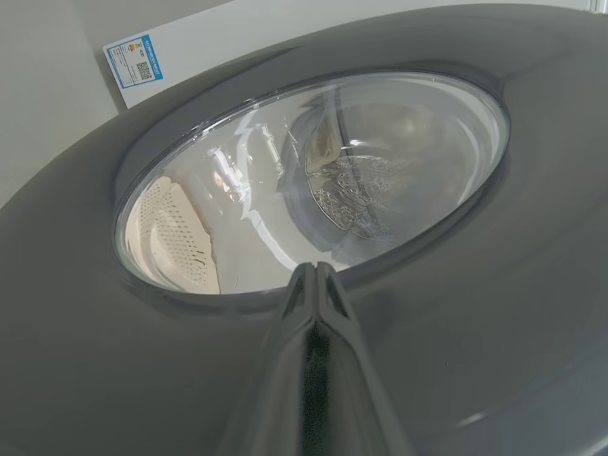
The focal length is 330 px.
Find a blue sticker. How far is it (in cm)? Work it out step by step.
Location: (134, 60)
Endpoints: (126, 41), (140, 84)
Span in the image = sqrt((140 - 126)^2 + (84 - 41)^2) = 45 px
Real span ≈ 7.3 cm
Depth = focal length * real span / span in the image = 330 * 7.3 / 45 = 53.5 cm
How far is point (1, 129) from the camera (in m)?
0.410
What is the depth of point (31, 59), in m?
0.436
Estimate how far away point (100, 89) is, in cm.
52.1
